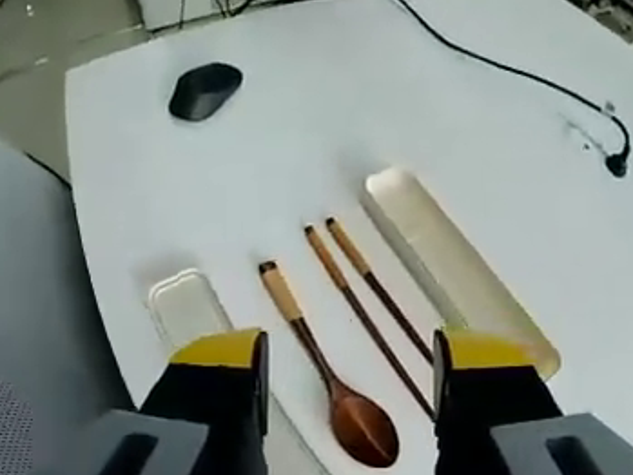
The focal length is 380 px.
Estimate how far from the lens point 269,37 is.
51.3 cm
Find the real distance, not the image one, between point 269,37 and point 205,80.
17.0 cm
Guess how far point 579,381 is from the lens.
27.6 cm
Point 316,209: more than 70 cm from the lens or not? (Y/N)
N
